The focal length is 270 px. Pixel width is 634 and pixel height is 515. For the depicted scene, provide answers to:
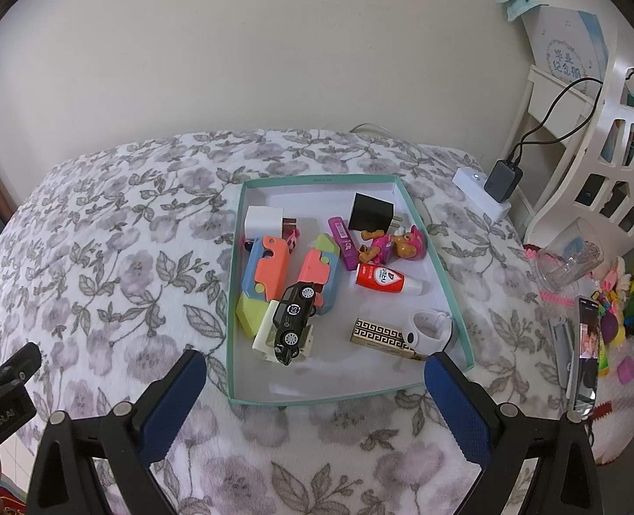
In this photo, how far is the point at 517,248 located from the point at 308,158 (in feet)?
1.29

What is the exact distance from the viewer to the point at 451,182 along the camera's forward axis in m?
0.44

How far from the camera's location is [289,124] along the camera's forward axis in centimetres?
55.0

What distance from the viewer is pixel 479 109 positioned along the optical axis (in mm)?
460

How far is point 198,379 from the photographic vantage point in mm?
95

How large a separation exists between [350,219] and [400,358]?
194mm

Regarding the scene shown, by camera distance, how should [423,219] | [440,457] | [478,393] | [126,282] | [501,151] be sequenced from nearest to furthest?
[478,393], [440,457], [126,282], [423,219], [501,151]

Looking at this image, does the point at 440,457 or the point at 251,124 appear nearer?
the point at 440,457

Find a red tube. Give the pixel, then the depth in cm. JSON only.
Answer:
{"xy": [381, 279], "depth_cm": 28.0}

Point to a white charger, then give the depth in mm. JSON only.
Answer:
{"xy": [263, 220], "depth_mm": 292}

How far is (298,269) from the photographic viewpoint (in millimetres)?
309

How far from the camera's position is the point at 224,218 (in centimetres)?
36.1

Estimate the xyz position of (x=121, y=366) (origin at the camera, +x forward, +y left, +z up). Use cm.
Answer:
(22.3, 21.8, -11.7)

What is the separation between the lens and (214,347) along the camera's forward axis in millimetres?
249

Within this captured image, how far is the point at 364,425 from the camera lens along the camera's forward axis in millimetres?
207

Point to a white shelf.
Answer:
(605, 132)

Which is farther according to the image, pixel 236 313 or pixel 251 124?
pixel 251 124

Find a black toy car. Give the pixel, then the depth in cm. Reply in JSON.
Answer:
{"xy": [293, 321], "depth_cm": 20.9}

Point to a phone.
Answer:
(588,351)

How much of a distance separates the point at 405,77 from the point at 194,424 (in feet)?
2.15

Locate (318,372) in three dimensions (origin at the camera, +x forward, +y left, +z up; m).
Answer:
(0.237, -0.002, -0.108)

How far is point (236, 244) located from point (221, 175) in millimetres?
183

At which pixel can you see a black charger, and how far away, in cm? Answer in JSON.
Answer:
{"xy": [370, 212], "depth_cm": 32.0}
